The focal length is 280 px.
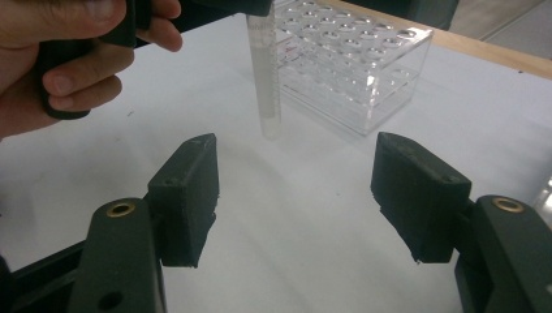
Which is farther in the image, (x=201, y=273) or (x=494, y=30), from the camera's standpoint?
(x=494, y=30)

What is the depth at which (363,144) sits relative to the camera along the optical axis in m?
0.257

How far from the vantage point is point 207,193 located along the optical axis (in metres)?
0.089

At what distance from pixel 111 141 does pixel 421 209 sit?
281mm

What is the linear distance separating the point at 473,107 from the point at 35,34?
34.6 centimetres

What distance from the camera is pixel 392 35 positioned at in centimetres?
24.8

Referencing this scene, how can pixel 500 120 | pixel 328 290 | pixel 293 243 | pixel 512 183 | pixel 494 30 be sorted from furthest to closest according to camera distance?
pixel 494 30 → pixel 500 120 → pixel 512 183 → pixel 293 243 → pixel 328 290

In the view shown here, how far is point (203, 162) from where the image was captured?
0.282ft

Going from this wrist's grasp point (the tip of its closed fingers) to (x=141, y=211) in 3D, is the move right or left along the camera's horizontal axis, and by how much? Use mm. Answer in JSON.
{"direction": "left", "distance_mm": 41}

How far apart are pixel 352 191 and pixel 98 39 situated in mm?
198

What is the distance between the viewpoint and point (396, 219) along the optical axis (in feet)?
0.292

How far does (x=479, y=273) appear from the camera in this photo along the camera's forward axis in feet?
0.216

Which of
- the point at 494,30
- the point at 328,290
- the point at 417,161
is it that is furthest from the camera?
the point at 494,30

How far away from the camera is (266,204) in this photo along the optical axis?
0.709 feet

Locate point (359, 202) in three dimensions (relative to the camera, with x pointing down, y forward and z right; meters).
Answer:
(0.035, 0.214, 0.064)

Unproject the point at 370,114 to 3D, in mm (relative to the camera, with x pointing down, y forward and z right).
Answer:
(-37, 248, 83)

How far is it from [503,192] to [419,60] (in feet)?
0.441

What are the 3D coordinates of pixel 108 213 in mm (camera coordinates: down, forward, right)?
(14, 67, -40)

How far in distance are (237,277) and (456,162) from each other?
0.198m

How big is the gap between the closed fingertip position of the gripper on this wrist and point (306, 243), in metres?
0.097

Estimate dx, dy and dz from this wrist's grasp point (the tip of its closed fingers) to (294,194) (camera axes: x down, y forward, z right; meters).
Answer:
(0.024, 0.109, 0.006)

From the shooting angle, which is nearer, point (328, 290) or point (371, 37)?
point (328, 290)

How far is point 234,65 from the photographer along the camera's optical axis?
0.366 metres

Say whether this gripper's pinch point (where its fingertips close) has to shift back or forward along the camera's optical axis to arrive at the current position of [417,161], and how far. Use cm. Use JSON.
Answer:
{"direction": "back", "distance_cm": 3.2}

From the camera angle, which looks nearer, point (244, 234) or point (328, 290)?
point (328, 290)

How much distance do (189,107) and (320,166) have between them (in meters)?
0.160

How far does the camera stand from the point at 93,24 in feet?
0.397
